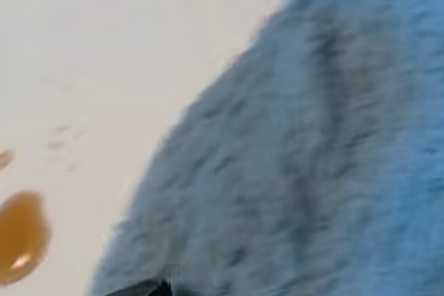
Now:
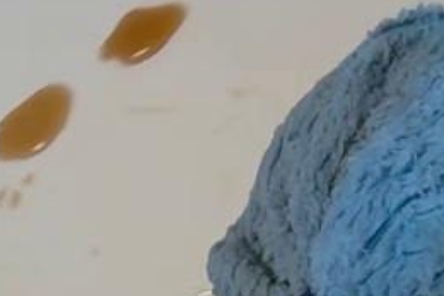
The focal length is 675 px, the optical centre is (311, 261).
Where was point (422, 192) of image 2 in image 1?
moved
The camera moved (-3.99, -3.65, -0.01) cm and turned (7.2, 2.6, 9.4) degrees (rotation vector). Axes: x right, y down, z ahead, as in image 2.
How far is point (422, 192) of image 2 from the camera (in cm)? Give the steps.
In image 1: it moved, so can't triangulate
Estimated depth ≈ 9.5 cm
